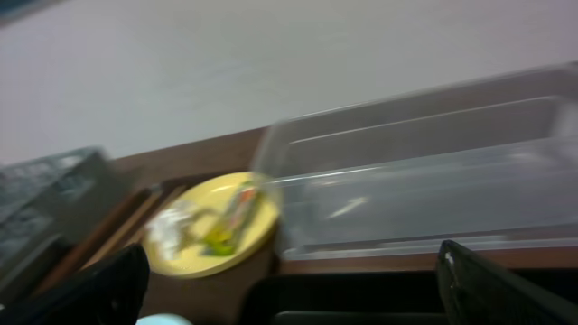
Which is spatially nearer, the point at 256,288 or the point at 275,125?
the point at 256,288

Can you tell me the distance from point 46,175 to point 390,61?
728 mm

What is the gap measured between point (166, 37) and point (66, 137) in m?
0.427

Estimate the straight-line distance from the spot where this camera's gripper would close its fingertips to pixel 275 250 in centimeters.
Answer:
24.1

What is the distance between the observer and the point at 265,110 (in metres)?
0.626

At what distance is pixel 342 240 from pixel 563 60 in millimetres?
511

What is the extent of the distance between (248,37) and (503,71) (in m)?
0.462

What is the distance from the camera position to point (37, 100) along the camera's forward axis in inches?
28.13

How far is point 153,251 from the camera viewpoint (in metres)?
0.372

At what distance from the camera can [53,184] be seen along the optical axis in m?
0.455

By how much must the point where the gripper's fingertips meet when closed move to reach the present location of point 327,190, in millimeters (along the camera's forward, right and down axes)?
(172, 37, -8)

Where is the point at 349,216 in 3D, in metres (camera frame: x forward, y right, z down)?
(0.285, 0.061, 0.054)

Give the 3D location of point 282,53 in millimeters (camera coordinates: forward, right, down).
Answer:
(559, -8, -205)

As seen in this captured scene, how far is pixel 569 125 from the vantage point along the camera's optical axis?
284 millimetres

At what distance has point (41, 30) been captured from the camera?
24.26 inches

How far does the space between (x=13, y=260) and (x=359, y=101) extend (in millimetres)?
602

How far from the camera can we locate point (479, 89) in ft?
1.034

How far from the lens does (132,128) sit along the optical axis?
0.710 m

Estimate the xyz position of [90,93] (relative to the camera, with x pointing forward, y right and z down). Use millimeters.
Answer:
(677, -456, -158)

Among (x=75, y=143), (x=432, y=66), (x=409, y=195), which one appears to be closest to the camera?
(x=409, y=195)

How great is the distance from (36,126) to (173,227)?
0.659m

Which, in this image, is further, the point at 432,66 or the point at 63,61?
the point at 63,61

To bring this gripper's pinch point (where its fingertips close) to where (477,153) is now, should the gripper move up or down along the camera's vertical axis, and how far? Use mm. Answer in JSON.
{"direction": "up", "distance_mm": 40}

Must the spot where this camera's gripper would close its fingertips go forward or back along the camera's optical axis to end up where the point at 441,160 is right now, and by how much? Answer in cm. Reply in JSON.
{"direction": "forward", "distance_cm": 13.8}

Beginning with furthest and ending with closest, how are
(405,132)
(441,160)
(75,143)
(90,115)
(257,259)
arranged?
(75,143) > (90,115) > (405,132) > (257,259) > (441,160)

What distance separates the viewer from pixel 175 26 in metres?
0.566

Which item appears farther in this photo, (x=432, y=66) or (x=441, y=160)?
(x=432, y=66)
